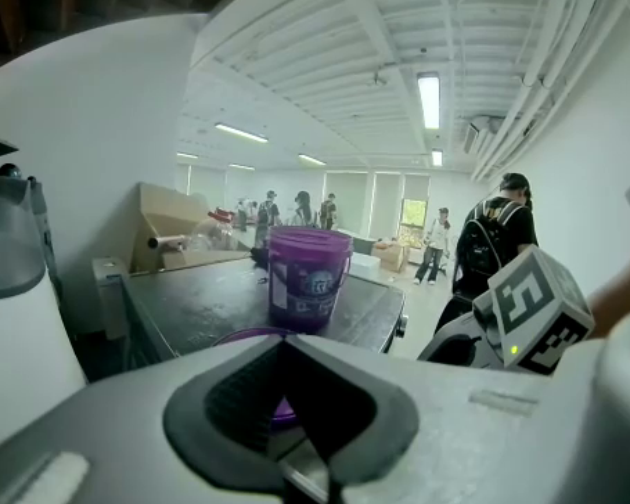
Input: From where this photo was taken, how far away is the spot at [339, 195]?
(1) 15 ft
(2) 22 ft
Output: 1
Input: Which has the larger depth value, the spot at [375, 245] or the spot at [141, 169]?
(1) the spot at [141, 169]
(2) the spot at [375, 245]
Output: 2
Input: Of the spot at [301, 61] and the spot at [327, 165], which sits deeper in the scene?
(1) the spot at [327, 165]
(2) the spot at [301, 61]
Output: 1
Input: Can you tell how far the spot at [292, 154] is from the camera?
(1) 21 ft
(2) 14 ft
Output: 2
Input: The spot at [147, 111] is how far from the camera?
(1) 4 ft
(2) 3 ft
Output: 2
